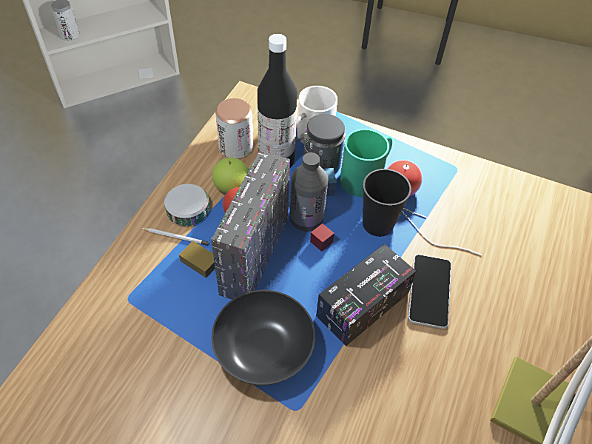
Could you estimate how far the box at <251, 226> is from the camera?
926 mm
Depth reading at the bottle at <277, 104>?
1079 mm
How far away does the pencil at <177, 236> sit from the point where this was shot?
1112 mm
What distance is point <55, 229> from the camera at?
2246 mm
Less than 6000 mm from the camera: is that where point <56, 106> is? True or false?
True
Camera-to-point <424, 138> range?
2613 mm
